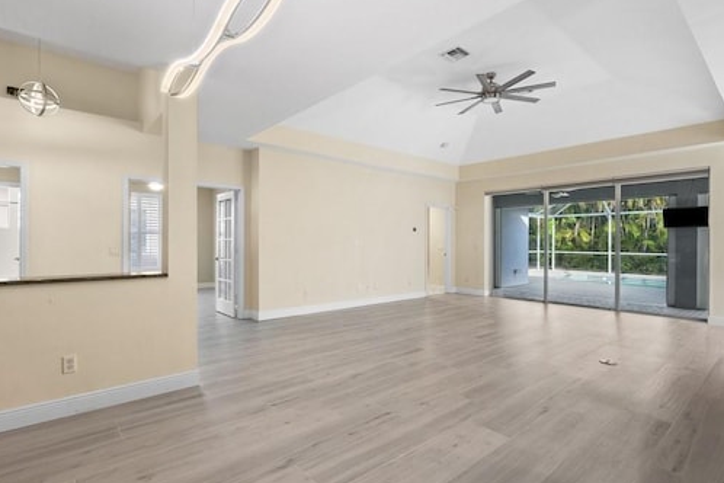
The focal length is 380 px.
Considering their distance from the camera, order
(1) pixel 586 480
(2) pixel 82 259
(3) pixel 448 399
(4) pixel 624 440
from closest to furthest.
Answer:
1. (1) pixel 586 480
2. (4) pixel 624 440
3. (3) pixel 448 399
4. (2) pixel 82 259

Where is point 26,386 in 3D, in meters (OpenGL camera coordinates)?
(-2.30, -0.99, -2.50)

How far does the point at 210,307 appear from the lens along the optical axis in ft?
23.0

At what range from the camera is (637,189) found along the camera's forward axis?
278 inches

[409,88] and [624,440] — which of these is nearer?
[624,440]

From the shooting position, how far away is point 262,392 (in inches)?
123

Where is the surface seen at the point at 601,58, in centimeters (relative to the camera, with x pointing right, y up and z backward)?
(304, 233, -507)

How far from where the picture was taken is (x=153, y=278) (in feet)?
10.1

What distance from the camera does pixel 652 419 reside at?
277 centimetres

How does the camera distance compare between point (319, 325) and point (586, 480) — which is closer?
point (586, 480)

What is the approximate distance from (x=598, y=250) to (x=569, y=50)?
4.50 meters

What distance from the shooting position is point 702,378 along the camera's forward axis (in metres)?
3.62

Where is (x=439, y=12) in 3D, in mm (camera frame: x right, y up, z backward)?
(515, 1538, -2604)

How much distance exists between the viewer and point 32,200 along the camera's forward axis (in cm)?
385

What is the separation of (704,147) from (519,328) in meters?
4.06

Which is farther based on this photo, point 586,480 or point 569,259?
point 569,259

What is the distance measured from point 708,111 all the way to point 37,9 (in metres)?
7.79

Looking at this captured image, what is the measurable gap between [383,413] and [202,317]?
4.31 meters

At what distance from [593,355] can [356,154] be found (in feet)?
15.2

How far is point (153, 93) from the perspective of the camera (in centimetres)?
369

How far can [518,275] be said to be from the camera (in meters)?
10.2

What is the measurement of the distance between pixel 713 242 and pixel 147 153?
817 centimetres

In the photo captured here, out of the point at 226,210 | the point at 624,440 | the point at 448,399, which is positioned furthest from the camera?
the point at 226,210
